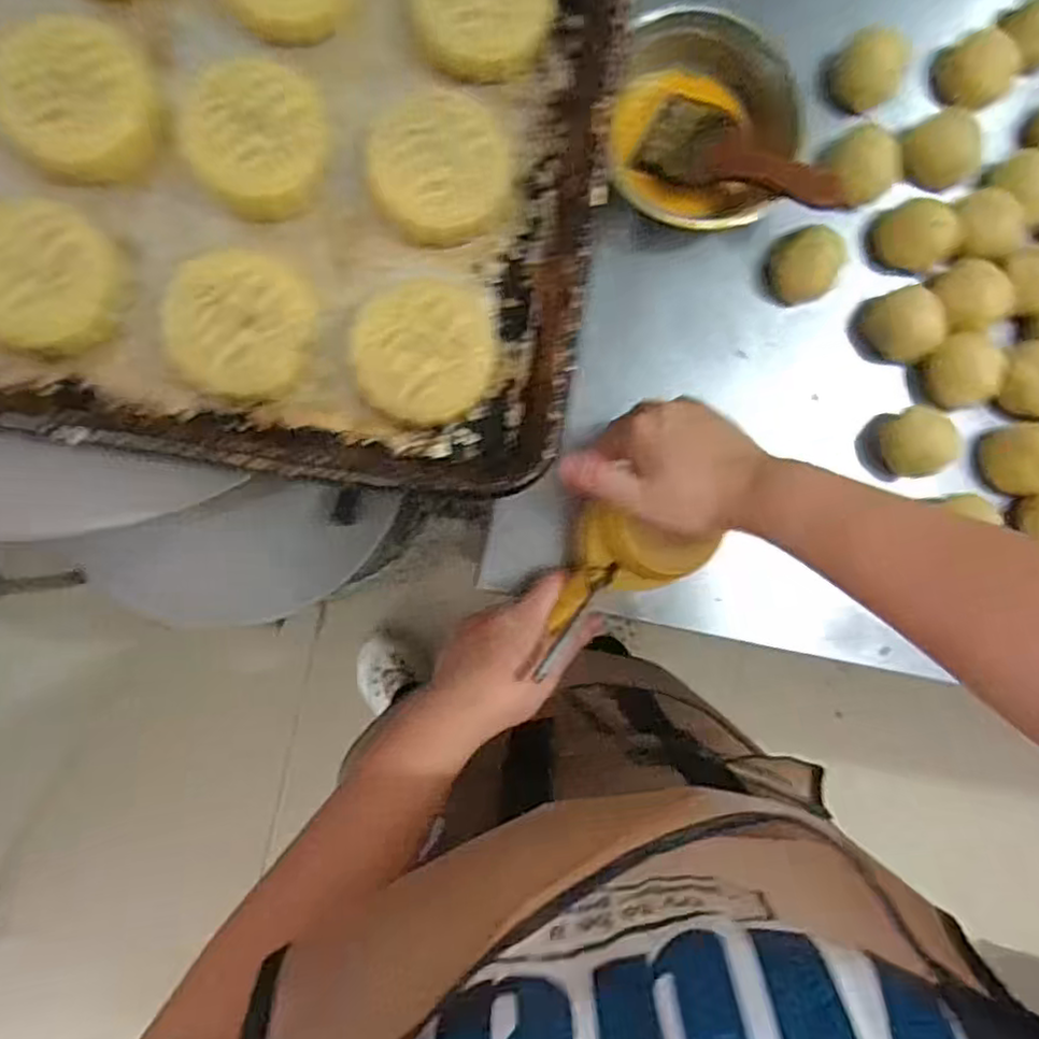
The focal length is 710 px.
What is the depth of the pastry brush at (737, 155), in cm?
54.6
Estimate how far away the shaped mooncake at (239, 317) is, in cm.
32.5
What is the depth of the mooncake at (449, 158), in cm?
34.0
